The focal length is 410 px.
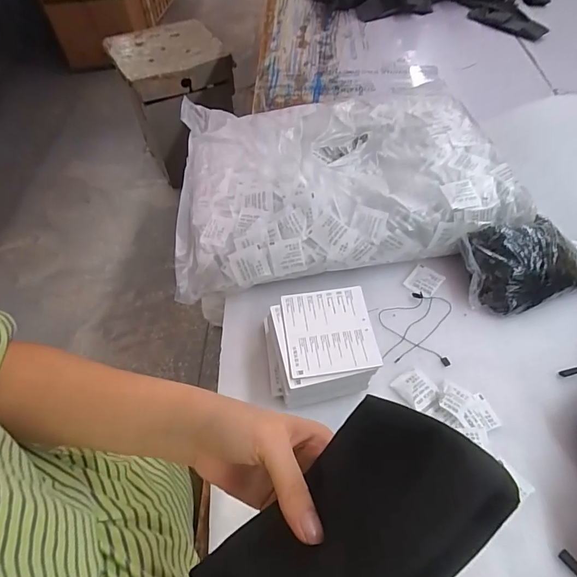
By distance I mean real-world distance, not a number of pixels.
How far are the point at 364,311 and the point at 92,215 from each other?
1794 mm

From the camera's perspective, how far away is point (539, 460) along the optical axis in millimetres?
397

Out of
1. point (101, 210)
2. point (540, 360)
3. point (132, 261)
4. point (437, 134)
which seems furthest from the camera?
point (101, 210)

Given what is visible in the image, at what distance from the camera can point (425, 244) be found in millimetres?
513

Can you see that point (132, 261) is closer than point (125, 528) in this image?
No

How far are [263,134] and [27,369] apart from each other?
0.414 meters

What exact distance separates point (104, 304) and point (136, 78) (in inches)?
33.31

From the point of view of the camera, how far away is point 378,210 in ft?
1.644

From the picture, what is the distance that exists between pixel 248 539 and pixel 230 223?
1.203ft

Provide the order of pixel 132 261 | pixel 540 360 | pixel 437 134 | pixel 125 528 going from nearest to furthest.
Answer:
pixel 125 528 < pixel 540 360 < pixel 437 134 < pixel 132 261

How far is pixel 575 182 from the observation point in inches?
23.19

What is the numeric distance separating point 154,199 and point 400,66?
1326 millimetres

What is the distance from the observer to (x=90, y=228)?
1.909 meters

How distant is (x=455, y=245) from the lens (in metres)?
0.522

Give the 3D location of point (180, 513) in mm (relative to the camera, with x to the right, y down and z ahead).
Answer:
(-97, 202, 369)

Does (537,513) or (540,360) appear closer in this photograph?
(537,513)

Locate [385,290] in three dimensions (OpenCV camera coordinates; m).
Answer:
(0.125, 0.003, 0.528)

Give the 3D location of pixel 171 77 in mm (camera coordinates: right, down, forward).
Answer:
(-433, -780, 1544)

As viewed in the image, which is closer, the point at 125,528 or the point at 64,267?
the point at 125,528

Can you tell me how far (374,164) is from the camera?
537 mm

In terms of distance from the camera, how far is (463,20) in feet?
3.465

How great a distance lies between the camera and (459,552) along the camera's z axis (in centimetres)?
15.9

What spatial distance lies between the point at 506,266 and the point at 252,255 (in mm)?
303
